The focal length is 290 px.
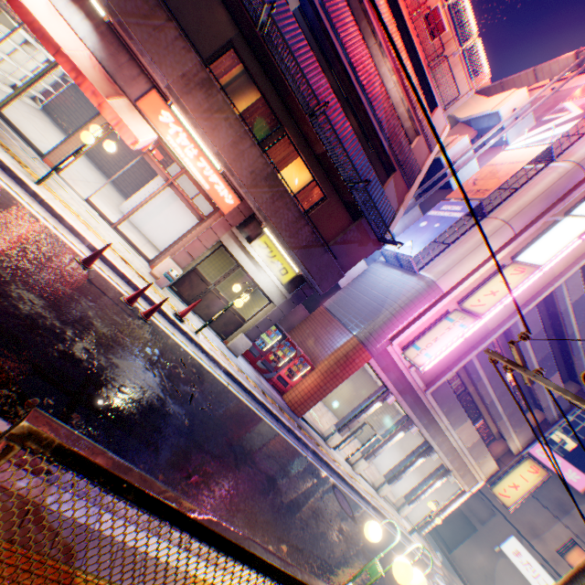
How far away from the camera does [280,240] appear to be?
10.1 meters

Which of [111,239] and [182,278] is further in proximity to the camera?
[182,278]

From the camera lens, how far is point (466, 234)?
48.3 feet

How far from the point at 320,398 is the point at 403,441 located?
49.6ft

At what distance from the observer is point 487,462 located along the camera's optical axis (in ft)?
62.0

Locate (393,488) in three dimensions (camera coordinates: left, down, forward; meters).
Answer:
(-7.66, 14.86, 22.17)

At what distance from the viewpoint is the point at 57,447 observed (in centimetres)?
98

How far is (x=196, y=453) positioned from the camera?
231 inches

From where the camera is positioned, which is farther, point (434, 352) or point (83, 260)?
point (434, 352)

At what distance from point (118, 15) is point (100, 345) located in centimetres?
816

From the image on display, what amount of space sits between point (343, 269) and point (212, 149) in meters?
6.05

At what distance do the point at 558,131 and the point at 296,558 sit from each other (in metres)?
21.4

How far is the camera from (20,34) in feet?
30.9

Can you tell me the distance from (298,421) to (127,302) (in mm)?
9156

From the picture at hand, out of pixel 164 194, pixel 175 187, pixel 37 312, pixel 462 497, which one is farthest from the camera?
pixel 462 497

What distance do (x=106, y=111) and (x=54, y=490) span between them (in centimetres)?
904

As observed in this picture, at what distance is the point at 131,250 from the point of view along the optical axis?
9.98 meters

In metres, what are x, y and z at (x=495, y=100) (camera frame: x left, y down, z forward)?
(-12.84, -12.15, 18.47)

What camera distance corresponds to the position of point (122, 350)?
6137 millimetres

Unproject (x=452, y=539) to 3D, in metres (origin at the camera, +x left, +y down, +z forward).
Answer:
(-15.98, 24.78, 29.31)

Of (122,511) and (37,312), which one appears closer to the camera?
(122,511)

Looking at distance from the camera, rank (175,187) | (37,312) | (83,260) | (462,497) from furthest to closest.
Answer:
(462,497), (175,187), (83,260), (37,312)

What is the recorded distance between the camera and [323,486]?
1077cm
